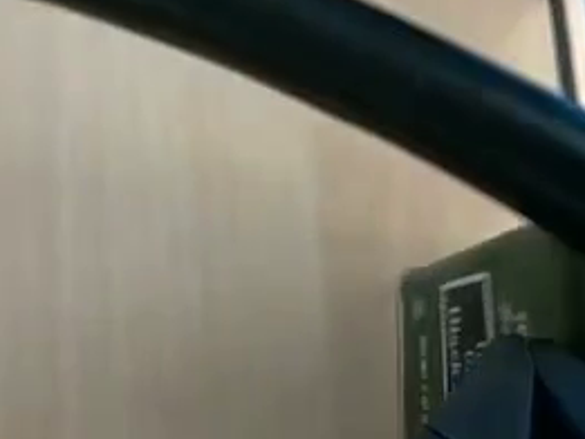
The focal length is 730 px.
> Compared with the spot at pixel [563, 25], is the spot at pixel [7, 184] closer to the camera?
Yes
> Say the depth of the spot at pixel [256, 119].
Roughly 0.181 m
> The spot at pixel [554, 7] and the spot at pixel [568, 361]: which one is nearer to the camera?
The spot at pixel [568, 361]
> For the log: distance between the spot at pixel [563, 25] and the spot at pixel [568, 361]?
Roughly 0.141 m
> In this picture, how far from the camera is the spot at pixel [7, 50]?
Roughly 0.174 m
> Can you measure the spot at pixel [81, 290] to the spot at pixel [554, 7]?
Roughly 0.145 m
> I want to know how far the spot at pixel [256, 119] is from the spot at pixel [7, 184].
Roughly 0.054 m
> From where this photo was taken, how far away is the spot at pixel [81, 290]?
Roughly 0.168 m
